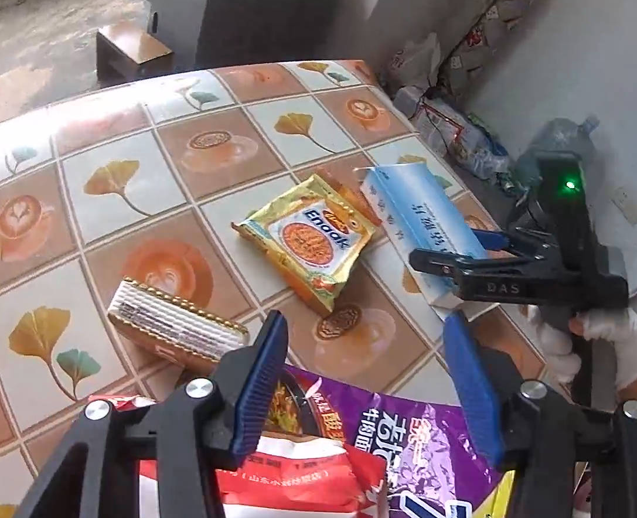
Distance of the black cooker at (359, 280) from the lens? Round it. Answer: I can't tell, because I don't see any black cooker.
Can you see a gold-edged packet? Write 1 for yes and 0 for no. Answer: 1
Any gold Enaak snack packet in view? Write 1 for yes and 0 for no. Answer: 1
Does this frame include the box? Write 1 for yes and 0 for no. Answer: 1
